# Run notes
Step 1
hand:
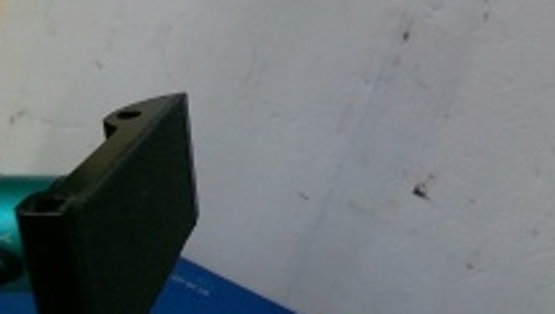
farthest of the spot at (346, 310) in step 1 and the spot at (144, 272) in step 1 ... The spot at (346, 310) in step 1.
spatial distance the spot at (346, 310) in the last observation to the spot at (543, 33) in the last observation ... 0.164 metres.
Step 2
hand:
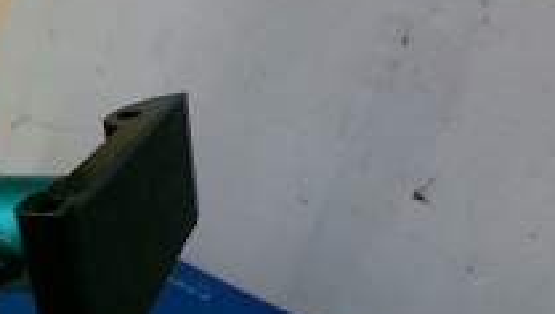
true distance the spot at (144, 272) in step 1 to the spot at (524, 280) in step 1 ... 0.225 metres.
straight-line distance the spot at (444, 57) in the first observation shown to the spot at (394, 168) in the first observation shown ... 0.059 metres.
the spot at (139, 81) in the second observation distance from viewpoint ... 0.313 metres.
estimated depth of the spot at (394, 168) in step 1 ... 0.277 metres.
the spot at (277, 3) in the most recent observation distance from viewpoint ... 0.288 metres.
